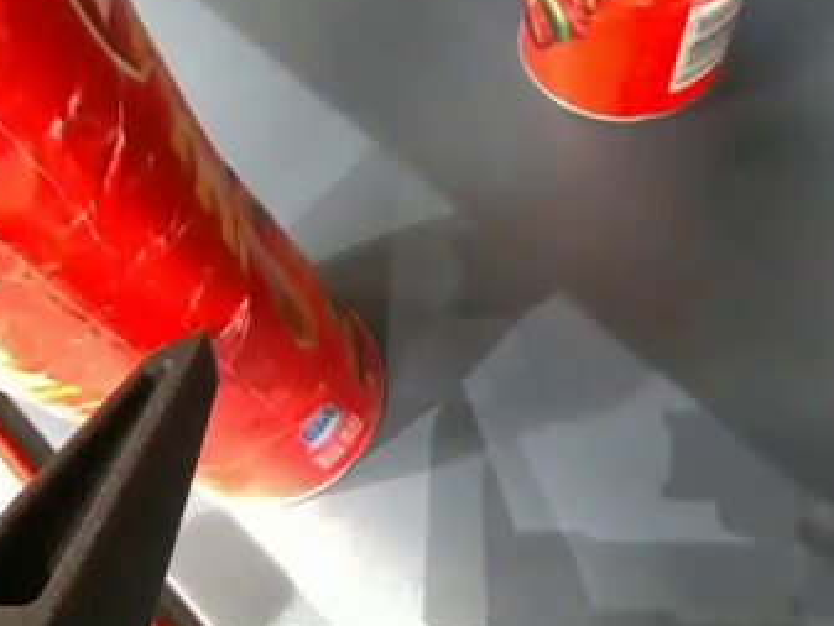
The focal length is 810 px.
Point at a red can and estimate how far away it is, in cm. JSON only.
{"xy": [629, 3], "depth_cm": 22.5}
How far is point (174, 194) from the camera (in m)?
0.125
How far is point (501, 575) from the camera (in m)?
0.228
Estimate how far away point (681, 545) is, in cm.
22.6
